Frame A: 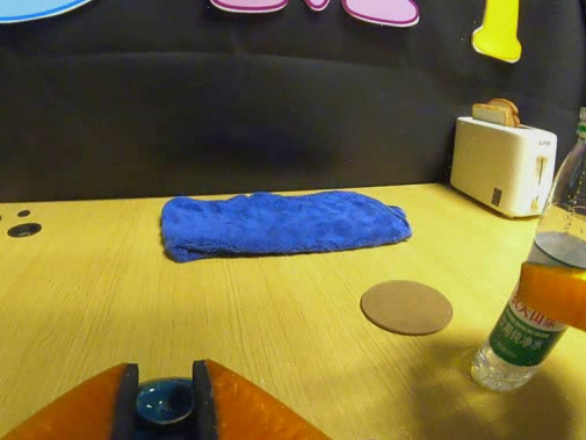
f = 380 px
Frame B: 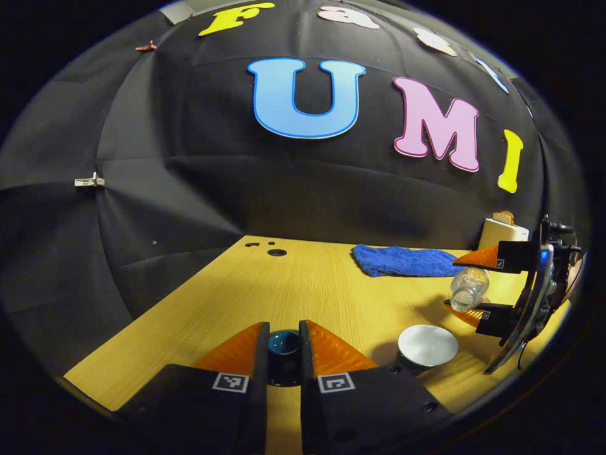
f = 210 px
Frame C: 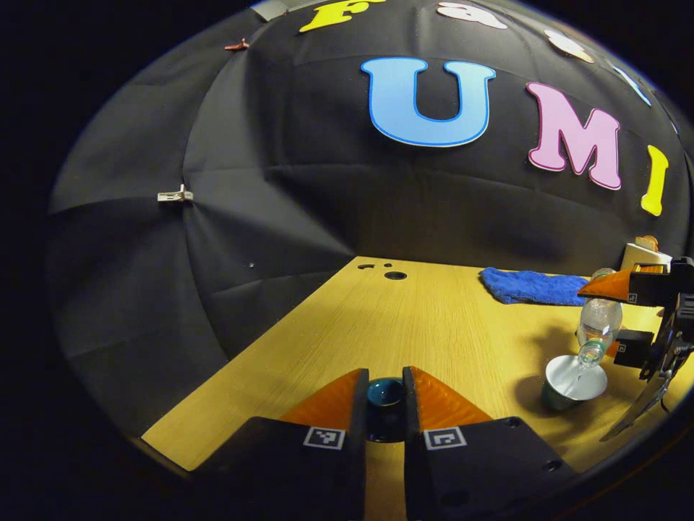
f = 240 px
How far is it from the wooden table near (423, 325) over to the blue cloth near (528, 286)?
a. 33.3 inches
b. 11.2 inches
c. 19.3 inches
b.

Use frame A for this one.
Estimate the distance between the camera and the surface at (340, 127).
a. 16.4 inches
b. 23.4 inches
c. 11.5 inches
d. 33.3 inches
b.

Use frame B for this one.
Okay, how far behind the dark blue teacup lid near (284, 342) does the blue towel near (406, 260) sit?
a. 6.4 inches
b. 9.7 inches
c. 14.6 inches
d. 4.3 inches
c.

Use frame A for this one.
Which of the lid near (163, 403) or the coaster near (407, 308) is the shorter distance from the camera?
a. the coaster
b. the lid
b.

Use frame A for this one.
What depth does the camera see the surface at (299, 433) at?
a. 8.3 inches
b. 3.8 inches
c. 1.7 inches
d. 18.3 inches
b.

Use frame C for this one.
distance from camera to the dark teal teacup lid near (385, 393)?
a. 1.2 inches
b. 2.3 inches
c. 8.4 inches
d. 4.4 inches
d.

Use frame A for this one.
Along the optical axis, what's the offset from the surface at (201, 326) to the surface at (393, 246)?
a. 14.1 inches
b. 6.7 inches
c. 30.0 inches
b.

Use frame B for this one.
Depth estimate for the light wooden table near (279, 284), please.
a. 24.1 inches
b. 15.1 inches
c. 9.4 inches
b.

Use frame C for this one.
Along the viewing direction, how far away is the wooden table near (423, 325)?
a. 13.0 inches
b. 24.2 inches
a.

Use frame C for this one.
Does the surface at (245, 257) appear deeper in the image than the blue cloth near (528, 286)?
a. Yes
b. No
a.

